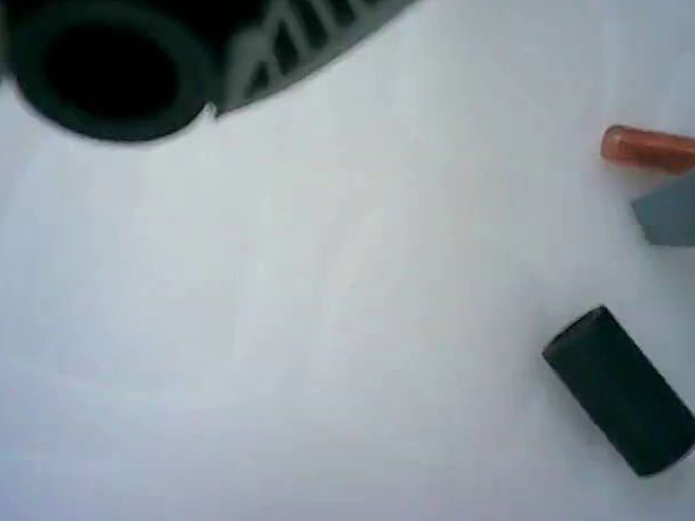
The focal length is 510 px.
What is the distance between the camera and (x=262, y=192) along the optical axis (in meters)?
0.25

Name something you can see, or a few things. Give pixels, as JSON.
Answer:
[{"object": "loose sleeve", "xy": [623, 391]}, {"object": "gripped sleeve", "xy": [110, 69]}]

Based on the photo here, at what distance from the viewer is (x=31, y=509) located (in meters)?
0.29

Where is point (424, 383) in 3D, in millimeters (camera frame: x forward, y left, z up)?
(261, -39, -62)

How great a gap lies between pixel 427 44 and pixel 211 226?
0.13 m

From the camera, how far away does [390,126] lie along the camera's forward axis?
0.24 meters

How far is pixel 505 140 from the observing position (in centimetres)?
23.9

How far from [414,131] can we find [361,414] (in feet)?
0.47

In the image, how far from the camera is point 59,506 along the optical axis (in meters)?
0.28

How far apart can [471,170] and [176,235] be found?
148 millimetres

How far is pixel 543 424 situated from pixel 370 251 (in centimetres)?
12.3

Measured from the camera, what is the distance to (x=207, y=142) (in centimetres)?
24.4

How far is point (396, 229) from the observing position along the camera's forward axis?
24.9 centimetres

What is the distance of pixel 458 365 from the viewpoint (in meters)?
0.26

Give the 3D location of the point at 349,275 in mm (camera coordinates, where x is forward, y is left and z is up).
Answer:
(253, -1, -7)
